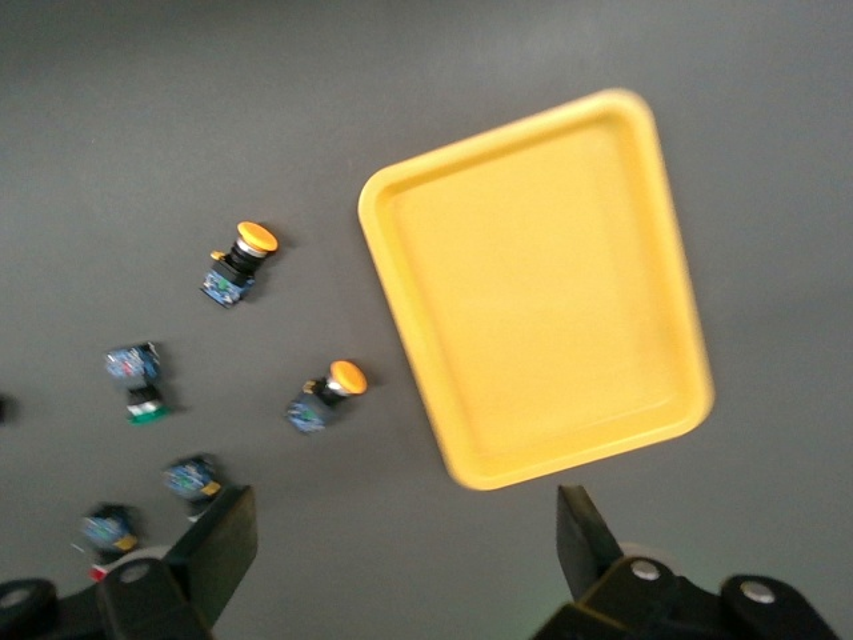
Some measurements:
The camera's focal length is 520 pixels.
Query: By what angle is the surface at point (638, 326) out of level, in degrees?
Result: 0
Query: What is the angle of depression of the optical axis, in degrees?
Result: 75
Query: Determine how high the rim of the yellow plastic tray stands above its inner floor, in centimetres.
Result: 3
